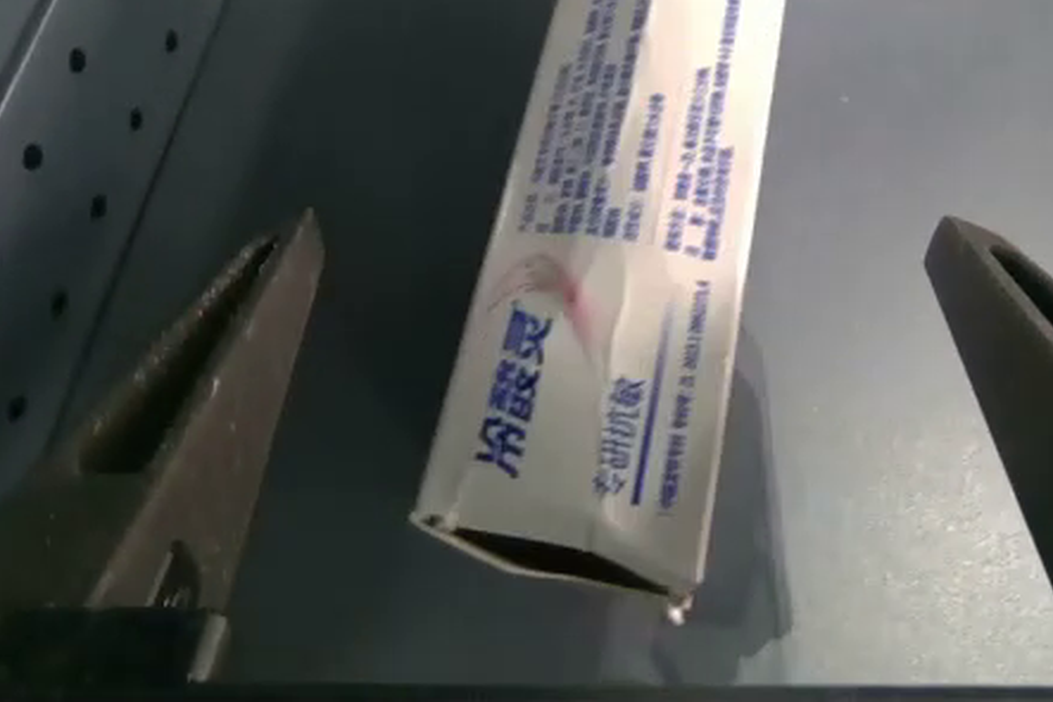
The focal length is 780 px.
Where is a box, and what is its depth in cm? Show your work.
Pixel: (635, 203)
Edge pixels: (510, 168), (753, 237)
Size in pixels = sqrt((753 - 510)**2 + (237 - 168)**2) = 253 px
True size ~ 4.1 cm
Distance = focal length * true size / size in pixels = 780 * 4.1 / 253 = 12.6 cm
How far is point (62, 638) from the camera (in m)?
0.06
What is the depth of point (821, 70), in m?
0.20
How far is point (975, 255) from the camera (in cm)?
10.8
